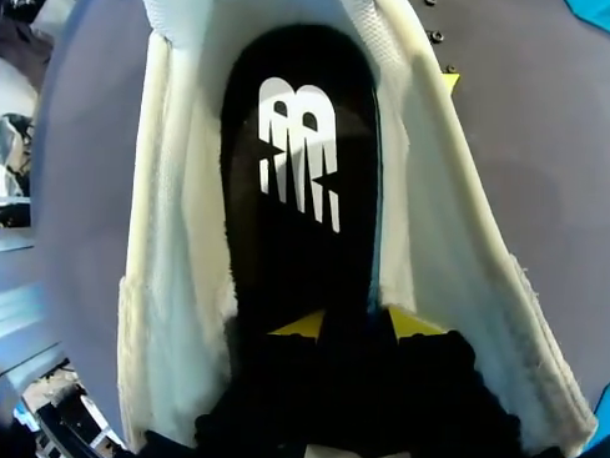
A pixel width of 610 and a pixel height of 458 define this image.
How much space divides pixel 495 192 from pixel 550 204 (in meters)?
0.05

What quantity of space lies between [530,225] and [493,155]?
0.05 m

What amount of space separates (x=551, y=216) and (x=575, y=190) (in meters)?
0.03

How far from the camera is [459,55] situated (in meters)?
0.11

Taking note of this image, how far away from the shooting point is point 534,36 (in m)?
0.09

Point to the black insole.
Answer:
[305,155]

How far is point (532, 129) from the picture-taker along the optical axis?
104 millimetres

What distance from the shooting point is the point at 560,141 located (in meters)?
0.10

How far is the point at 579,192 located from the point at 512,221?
0.224 ft

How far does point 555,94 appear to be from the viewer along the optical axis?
9.6 centimetres

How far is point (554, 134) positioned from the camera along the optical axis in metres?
0.10

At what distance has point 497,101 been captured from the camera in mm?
108

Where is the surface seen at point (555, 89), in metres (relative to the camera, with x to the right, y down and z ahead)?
(0.164, -0.095, 0.096)

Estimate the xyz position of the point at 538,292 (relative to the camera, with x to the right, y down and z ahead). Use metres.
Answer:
(0.142, 0.044, 0.112)

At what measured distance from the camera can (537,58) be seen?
9.6 centimetres
